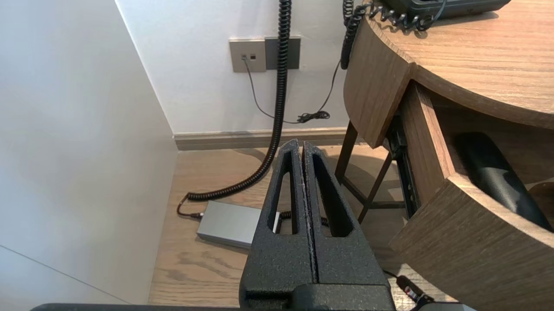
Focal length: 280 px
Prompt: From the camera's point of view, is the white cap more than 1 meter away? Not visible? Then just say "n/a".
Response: n/a

Prompt: What distance is the grey power adapter from the camera at? Measure in m. Not visible? Then just say "n/a".
Response: 0.720 meters

Prompt: How far away does the surface at (463, 63) sit from the point where this was shot? Measure in m.
Response: 0.308 meters

Prompt: How far is the surface at (174, 264) from me, looking through this camera? Measure in m.
Response: 0.721 meters

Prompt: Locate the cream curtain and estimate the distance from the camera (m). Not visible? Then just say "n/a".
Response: n/a

